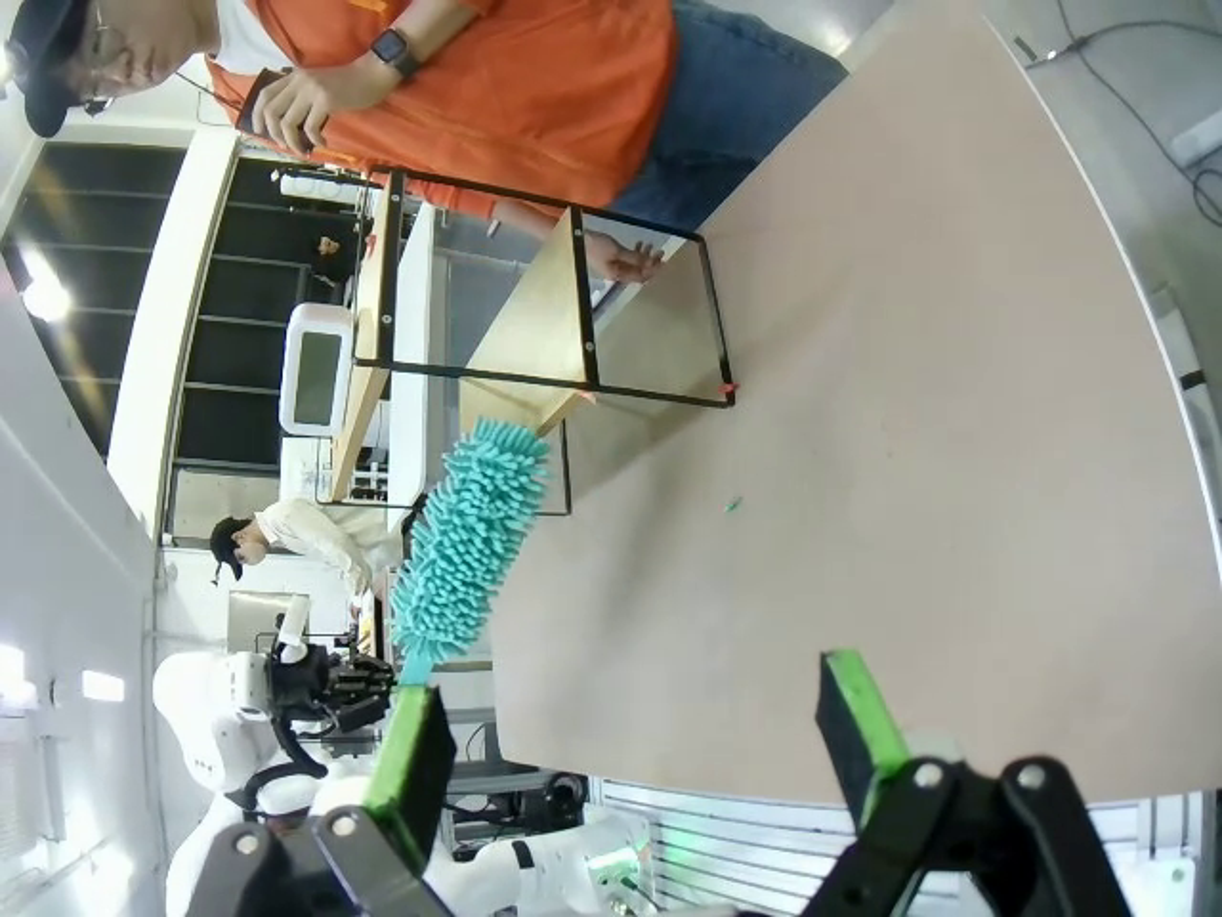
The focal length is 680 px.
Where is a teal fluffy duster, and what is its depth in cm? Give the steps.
Position in the image: (482, 511)
Endpoints: (413, 533), (504, 574)
Apparent span = √((504 - 413)² + (574 - 533)²) = 100 px
Actual span ≈ 10.4 cm
Distance from the camera = focal length · actual span / apparent span = 680 · 10.4 / 100 = 70.7 cm
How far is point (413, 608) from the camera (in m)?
0.694
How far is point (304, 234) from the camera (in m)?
6.426
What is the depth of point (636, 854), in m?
0.984
